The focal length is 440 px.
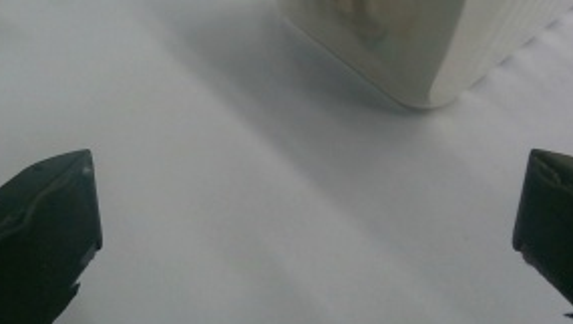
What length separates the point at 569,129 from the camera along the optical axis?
23.3cm

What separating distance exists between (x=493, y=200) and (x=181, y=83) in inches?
6.92

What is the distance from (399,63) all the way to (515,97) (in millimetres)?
80

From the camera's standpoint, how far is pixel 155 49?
0.266 metres

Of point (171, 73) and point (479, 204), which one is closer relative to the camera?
point (479, 204)

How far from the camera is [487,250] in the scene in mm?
198

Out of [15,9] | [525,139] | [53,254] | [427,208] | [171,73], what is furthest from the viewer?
[15,9]

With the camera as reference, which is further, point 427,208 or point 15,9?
point 15,9

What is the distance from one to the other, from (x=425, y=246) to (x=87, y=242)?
15.6cm

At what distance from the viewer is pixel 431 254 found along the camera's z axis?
198 millimetres

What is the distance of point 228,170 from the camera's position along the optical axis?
220 mm

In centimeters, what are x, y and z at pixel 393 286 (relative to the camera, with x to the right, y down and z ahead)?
(4.5, 5.3, 19.0)

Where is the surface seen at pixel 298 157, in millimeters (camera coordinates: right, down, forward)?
(6, -2, 224)

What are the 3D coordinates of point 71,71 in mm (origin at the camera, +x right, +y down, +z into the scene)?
(-131, -55, 257)

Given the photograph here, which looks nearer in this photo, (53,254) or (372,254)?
(53,254)

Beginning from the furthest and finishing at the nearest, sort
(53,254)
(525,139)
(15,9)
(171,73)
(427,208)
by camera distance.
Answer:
1. (15,9)
2. (171,73)
3. (525,139)
4. (427,208)
5. (53,254)

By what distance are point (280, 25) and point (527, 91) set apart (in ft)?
0.492

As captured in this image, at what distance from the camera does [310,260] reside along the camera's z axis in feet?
0.643

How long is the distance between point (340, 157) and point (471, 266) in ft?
0.251

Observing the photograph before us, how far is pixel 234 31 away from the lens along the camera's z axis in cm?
27.5

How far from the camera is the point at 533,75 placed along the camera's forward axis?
25.3 cm

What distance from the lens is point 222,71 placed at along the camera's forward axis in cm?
25.6

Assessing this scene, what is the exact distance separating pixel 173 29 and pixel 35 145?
11.0 centimetres
